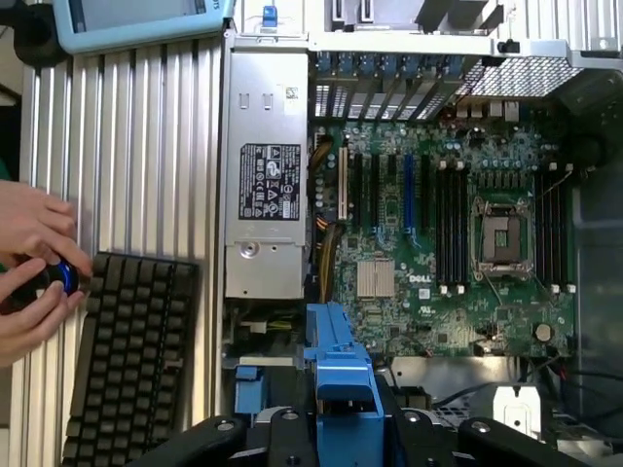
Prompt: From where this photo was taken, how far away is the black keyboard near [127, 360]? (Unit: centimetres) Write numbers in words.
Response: forty-four centimetres

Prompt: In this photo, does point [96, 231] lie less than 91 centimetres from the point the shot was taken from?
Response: yes

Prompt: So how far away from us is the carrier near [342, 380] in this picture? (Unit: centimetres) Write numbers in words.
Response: eleven centimetres

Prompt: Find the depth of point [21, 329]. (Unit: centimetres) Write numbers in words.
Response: forty-one centimetres

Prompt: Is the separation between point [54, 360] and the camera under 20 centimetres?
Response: no

